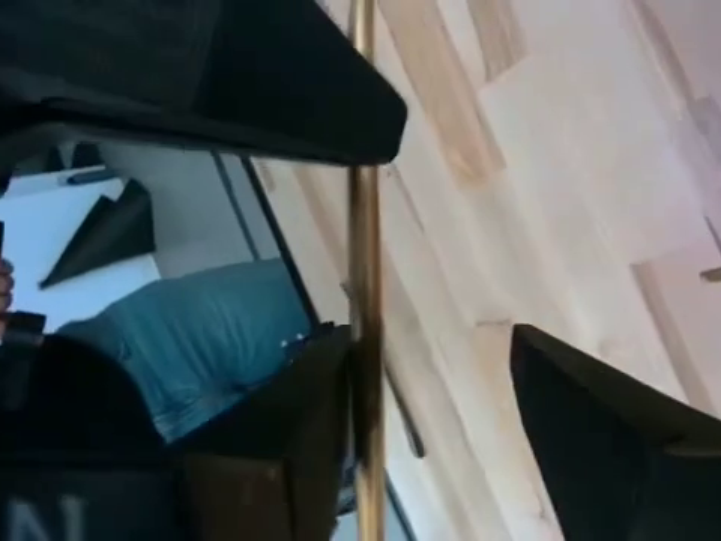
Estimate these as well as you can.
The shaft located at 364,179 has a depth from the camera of 9.1 centimeters.
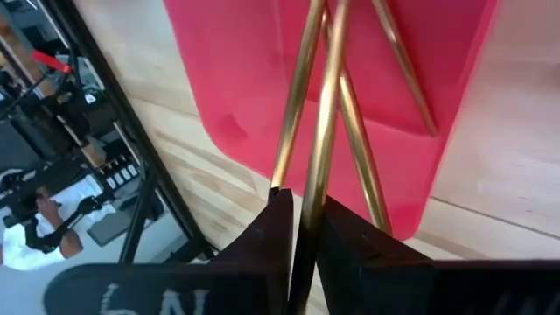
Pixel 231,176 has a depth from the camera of 36.6 centimeters.
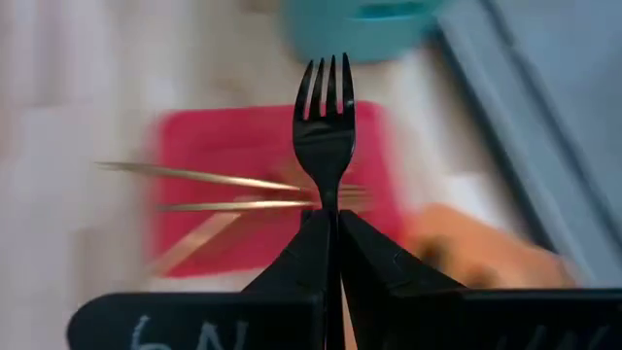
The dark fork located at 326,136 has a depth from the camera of 11.0 centimeters.
